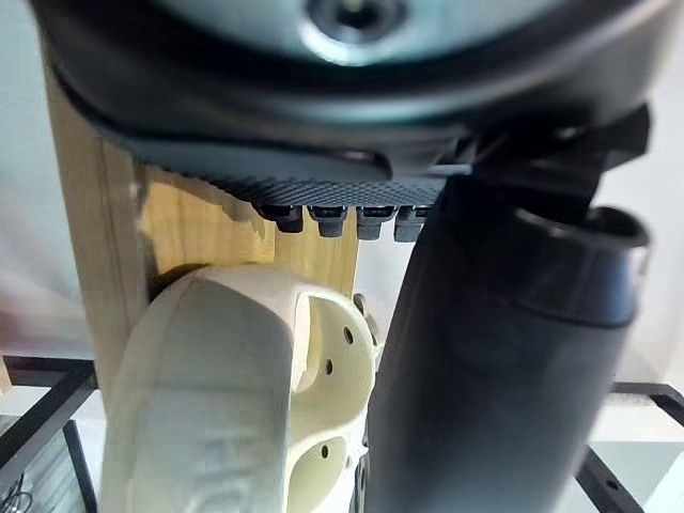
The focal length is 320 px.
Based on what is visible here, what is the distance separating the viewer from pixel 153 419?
0.081 metres

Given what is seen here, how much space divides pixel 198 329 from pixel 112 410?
0.096 feet

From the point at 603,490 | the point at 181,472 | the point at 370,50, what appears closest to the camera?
the point at 370,50

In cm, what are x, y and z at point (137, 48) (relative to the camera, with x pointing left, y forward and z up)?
(3.1, 4.6, 3.2)

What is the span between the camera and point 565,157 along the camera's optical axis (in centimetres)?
5.2

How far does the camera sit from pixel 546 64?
0.044 metres

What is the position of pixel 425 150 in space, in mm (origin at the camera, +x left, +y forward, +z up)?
(-13, 59, 23)

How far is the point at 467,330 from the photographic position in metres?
0.048

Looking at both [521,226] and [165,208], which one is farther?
[165,208]

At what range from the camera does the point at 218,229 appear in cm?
12.9

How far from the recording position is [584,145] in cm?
5.2

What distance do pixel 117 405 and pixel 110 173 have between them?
6.0 cm

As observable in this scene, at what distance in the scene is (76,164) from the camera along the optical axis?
7.4 centimetres

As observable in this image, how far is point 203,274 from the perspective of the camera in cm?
10.5

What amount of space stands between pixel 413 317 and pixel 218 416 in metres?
0.063

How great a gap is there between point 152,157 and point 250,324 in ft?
0.176

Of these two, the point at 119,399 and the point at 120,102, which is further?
the point at 119,399

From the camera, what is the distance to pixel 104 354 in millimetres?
103

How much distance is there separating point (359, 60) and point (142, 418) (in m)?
0.094

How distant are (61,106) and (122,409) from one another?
2.89 inches

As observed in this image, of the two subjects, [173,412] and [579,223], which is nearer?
[579,223]

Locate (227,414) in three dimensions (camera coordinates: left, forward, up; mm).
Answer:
(35, 88, -39)

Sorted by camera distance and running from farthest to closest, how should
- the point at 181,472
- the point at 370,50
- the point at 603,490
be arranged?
the point at 603,490 → the point at 181,472 → the point at 370,50
